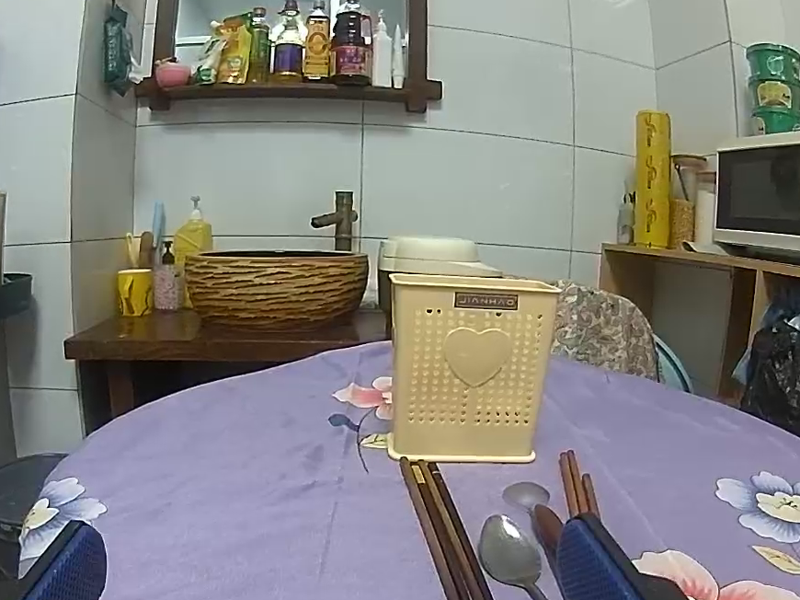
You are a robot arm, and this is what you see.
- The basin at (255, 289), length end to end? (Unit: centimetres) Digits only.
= 34.9
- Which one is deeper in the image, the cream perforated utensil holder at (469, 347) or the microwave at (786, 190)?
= microwave
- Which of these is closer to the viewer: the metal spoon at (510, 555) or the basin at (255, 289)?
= metal spoon
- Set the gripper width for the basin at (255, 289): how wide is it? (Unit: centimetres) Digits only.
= 14.2
